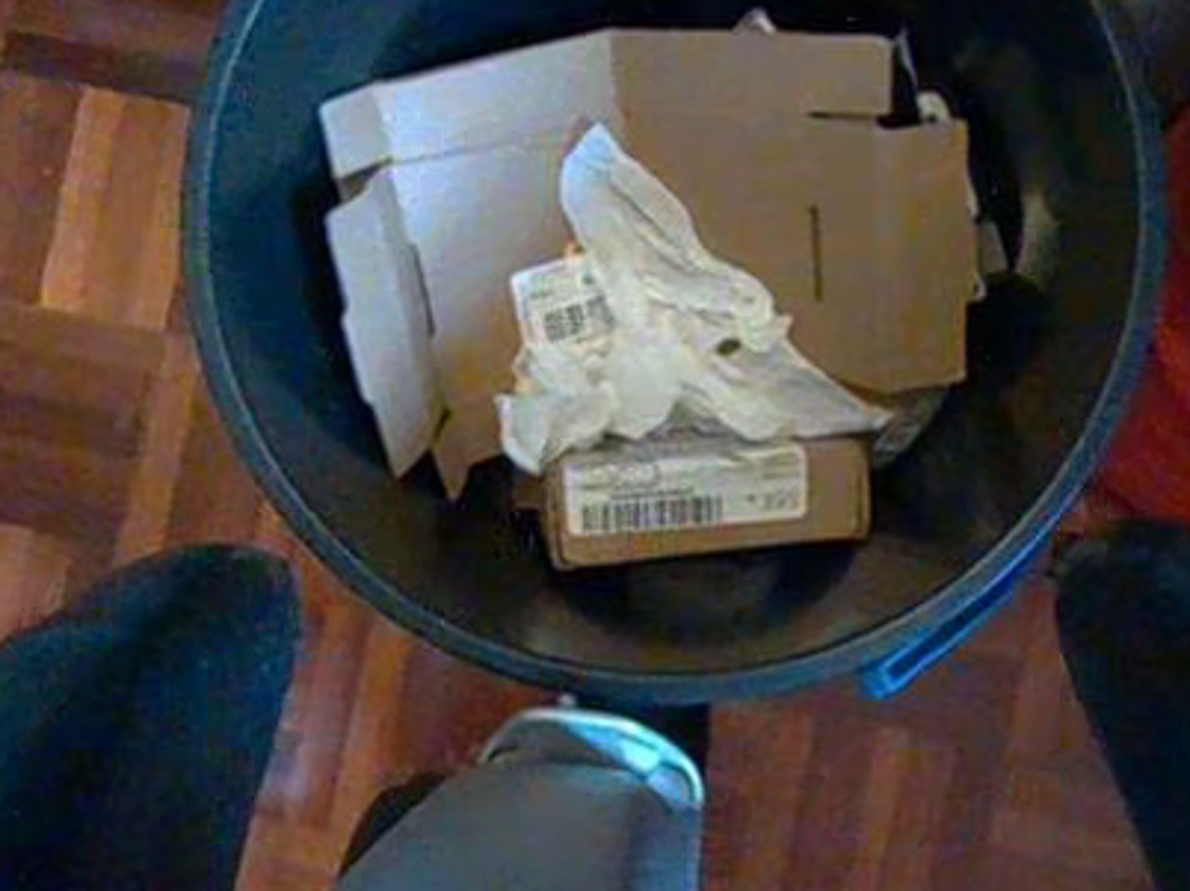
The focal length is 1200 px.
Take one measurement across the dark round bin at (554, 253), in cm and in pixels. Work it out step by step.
Real size ≈ 28.7 cm
Endpoints: (185, 253), (1161, 253)
Size in pixels = 1161 - 185 = 976 px
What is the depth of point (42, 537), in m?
0.644
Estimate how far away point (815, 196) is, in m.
0.424
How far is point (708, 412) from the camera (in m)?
0.428
